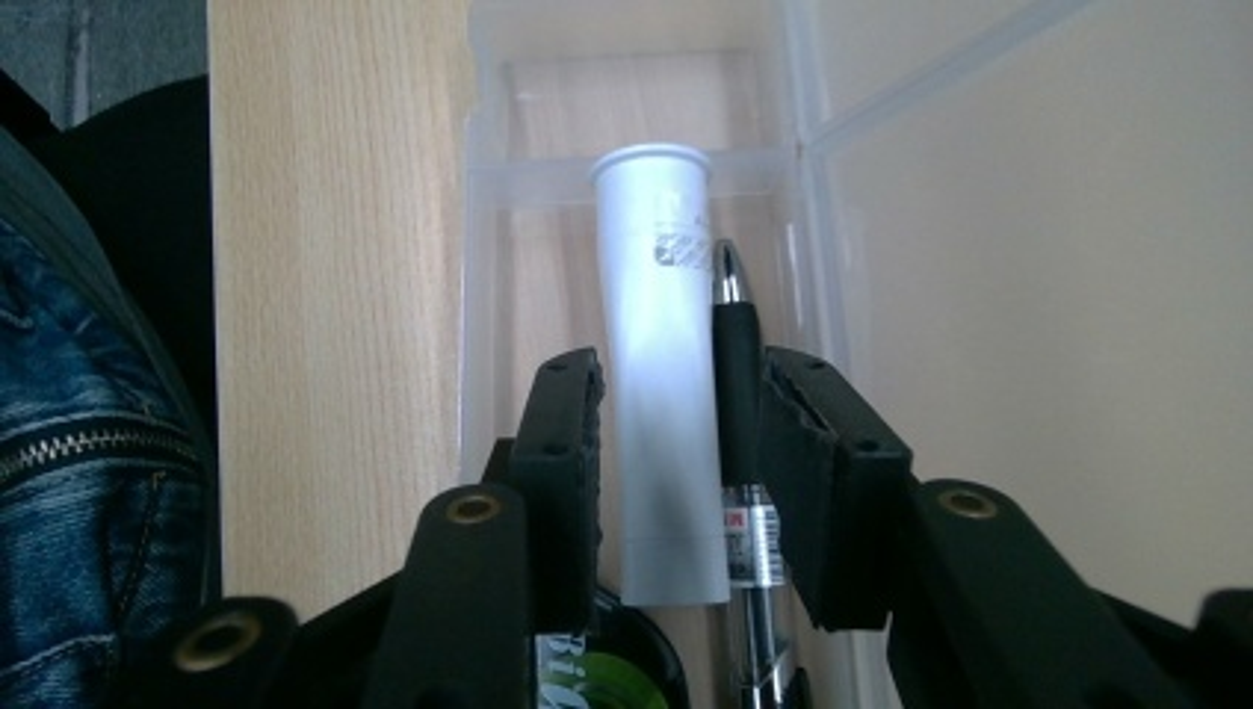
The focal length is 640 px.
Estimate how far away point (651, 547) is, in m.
0.121
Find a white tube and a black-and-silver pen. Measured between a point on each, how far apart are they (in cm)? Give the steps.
White tube: at (651, 178), depth ~ 13.0 cm
Black-and-silver pen: at (763, 663), depth ~ 12.2 cm
Gap in the image plane ~ 9.7 cm
Depth gap = 13.0 - 12.2 = 0.8 cm
Straight-line distance = sqrt(gap in the image plane**2 + depth gap**2) = sqrt(9.7**2 + 0.8**2) = 9.7 cm
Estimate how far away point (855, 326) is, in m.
0.147
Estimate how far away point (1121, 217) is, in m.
0.150
